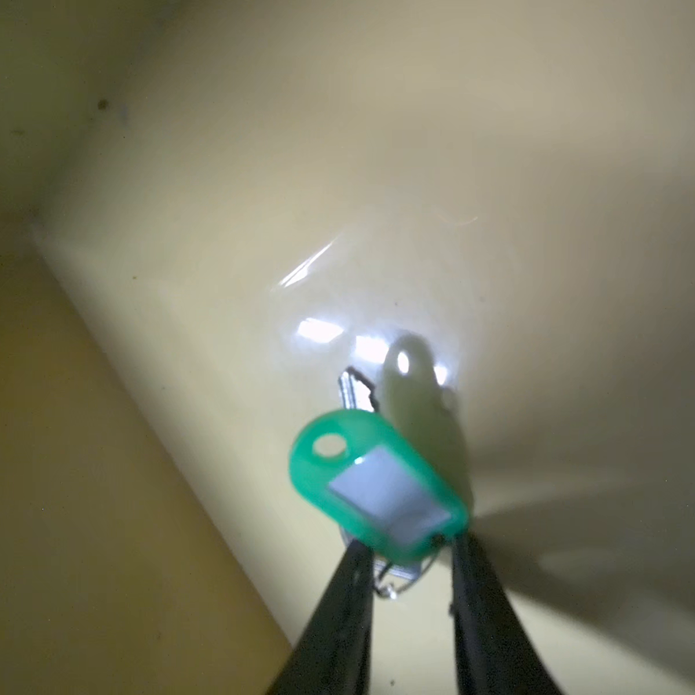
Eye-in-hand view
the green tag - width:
2.3 cm
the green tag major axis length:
4.0 cm
